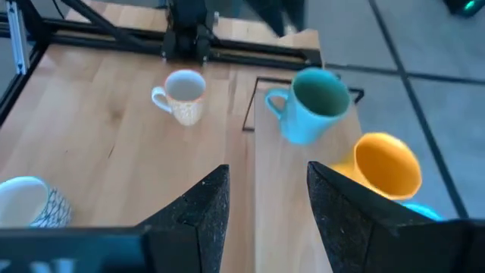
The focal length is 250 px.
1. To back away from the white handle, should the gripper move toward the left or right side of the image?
right
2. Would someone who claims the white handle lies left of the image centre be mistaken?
no
